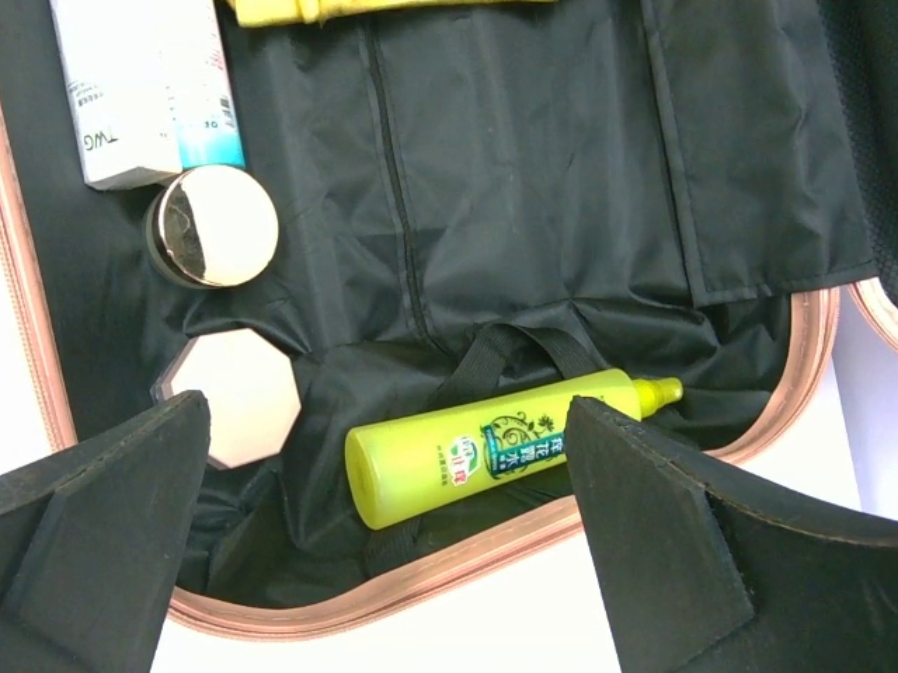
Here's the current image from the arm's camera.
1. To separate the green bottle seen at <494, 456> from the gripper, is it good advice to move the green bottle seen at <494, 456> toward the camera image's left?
No
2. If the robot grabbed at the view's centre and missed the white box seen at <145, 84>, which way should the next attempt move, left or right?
Left
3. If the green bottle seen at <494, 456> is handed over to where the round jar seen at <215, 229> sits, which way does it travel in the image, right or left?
Left
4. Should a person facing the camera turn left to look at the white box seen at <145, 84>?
No
